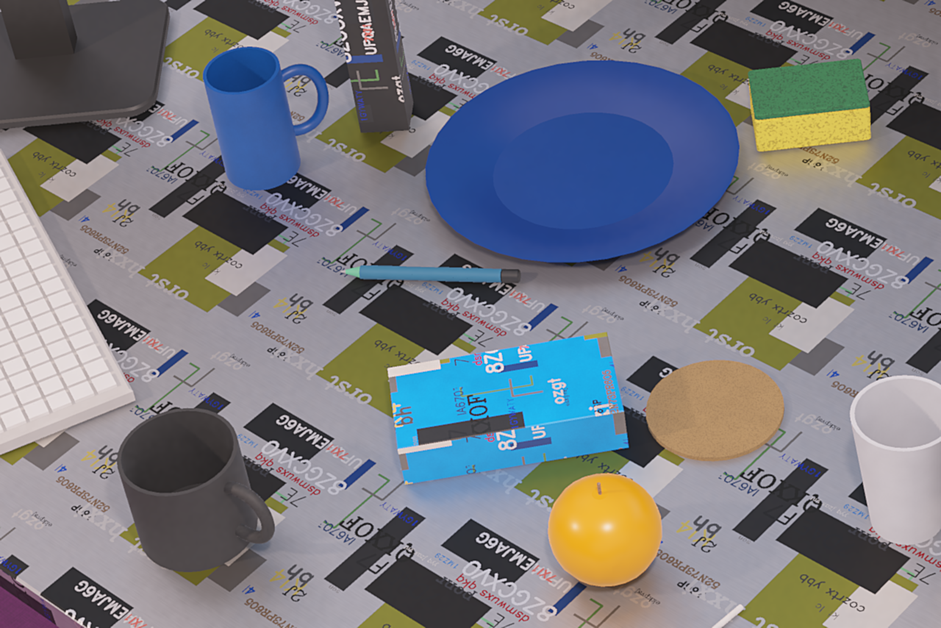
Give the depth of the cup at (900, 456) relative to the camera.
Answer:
Depth: 187 centimeters.
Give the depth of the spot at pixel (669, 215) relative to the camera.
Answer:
Depth: 222 centimeters.
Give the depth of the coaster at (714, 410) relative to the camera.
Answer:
Depth: 206 centimeters.
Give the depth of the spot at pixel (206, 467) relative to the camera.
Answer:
Depth: 207 centimeters.
